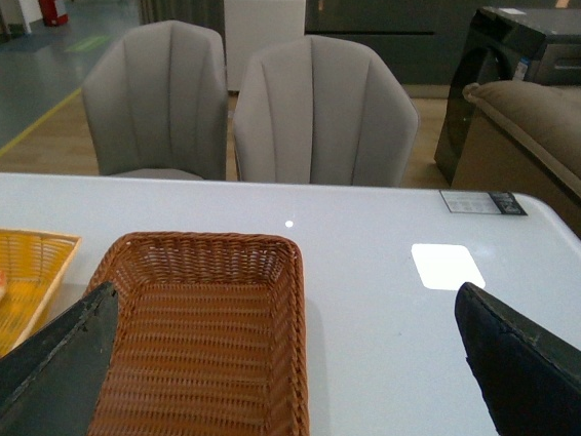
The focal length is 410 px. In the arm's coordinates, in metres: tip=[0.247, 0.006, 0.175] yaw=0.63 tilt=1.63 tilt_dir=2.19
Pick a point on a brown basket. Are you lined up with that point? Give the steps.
Brown basket: at (207, 366)
Spot straight below the gripper: below the image
Error right in the image ≈ -0.063 m
Error up in the image ≈ 0.239 m
Image right, in the arm's axes = (cos(yaw), sin(yaw)) = (cos(0.63), sin(0.63)) = (0.808, 0.589)
Image up, in the arm's axes = (-sin(yaw), cos(yaw)) = (-0.589, 0.808)
Move = error right × image right + error up × image up = -0.063 × (0.808, 0.589) + 0.239 × (-0.589, 0.808) = (-0.192, 0.156) m
New position = tip + move = (0.247, 0.006) + (-0.192, 0.156) = (0.055, 0.162) m
Distance to move = √((-0.192)² + 0.156²) = 0.247 m
Lined up (within 0.02 m)? 0.247 ≥ 0.02, so no
